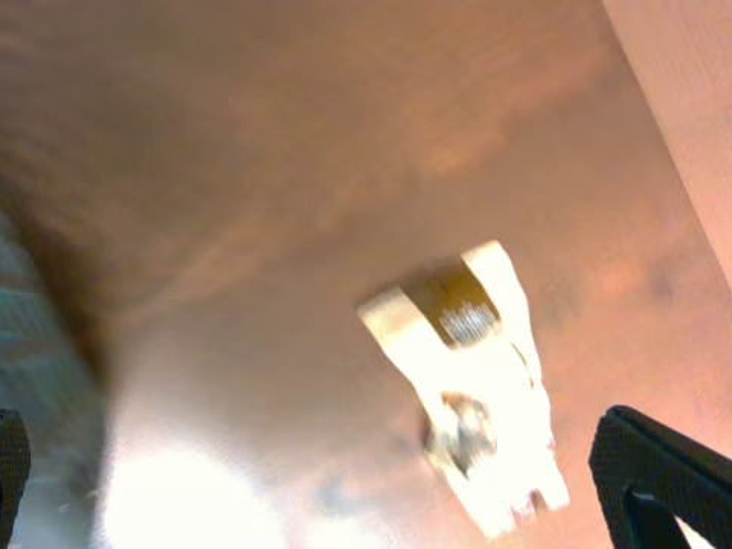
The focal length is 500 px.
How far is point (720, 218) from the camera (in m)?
0.498
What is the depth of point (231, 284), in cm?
39.7
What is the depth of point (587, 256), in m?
0.480
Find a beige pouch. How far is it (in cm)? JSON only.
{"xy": [446, 322], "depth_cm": 40.6}
